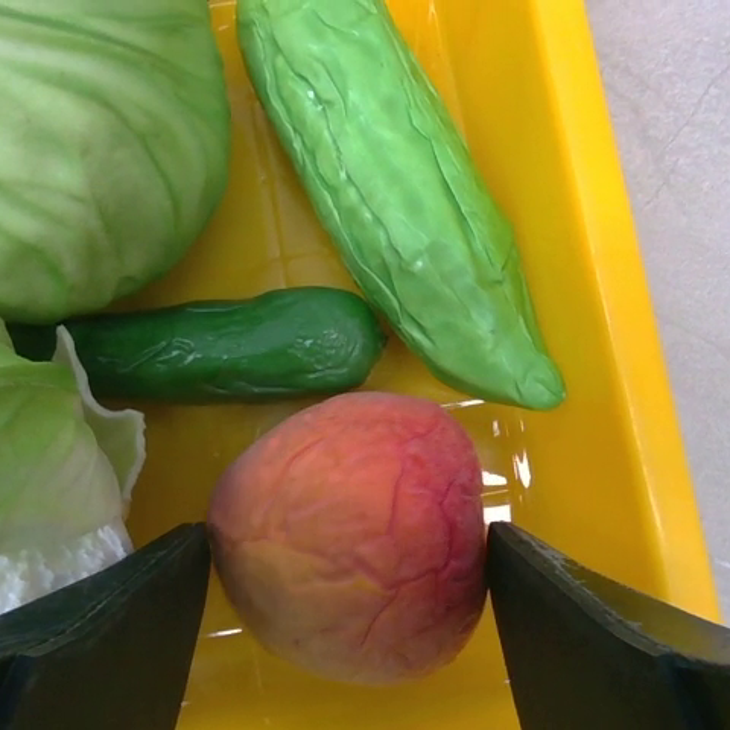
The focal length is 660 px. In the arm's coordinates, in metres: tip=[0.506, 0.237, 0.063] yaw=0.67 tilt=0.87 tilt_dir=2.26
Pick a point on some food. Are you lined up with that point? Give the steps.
Food: at (347, 510)
Where the gripper would land if it went straight down: (342, 536)
Error right in the picture ≈ 0.001 m
Error up in the picture ≈ 0.008 m
Picture right, in the arm's axes = (cos(yaw), sin(yaw)) = (cos(0.67), sin(0.67)) = (0.784, 0.621)
Picture up, in the arm's axes = (-sin(yaw), cos(yaw)) = (-0.621, 0.784)
Move = error right × picture right + error up × picture up = 0.001 × (0.784, 0.621) + 0.008 × (-0.621, 0.784) = (-0.004, 0.007) m
New position = tip + move = (0.506, 0.237) + (-0.004, 0.007) = (0.502, 0.244) m
Distance to move = √((-0.004)² + 0.007²) = 0.008 m
Lined up (within 0.02 m)? 0.008 < 0.02, so yes
